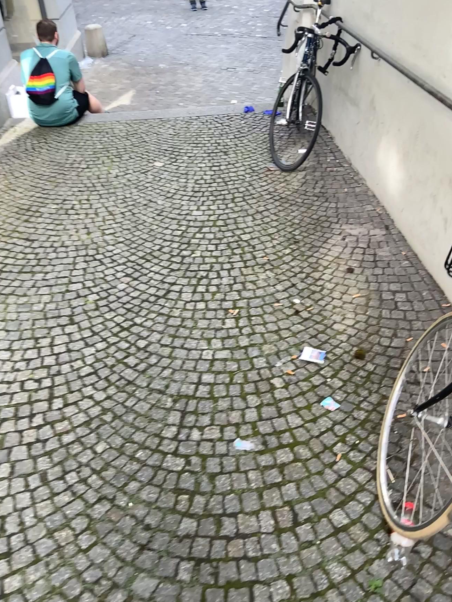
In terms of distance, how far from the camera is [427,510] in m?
1.75

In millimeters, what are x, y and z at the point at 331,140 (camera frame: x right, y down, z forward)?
(821, -1253, 4275)

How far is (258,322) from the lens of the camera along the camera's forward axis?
102 inches

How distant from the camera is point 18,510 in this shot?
6.02ft

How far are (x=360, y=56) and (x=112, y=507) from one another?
10.2ft

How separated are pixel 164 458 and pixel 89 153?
3.18 m

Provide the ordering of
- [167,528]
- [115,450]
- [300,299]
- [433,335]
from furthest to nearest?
[300,299]
[433,335]
[115,450]
[167,528]

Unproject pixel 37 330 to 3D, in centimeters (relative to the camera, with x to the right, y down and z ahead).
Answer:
(-88, 14, 258)

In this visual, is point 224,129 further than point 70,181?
Yes

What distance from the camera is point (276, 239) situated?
10.5ft

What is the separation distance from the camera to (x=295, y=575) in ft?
5.28

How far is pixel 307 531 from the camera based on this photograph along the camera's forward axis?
1719mm

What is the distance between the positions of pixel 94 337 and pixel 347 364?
1.13 meters

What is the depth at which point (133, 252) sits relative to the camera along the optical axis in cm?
315

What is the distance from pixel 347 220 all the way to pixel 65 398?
6.41 feet

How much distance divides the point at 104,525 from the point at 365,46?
3.10 metres

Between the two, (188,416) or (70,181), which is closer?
(188,416)

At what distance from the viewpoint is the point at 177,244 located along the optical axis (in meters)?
3.21

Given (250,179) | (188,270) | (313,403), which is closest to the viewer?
(313,403)

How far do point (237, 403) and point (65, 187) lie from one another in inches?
95.8

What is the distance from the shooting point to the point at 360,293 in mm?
2710

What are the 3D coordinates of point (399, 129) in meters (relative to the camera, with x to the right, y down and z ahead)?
(0.94, -0.93, 2.98)

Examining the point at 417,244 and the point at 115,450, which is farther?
the point at 417,244
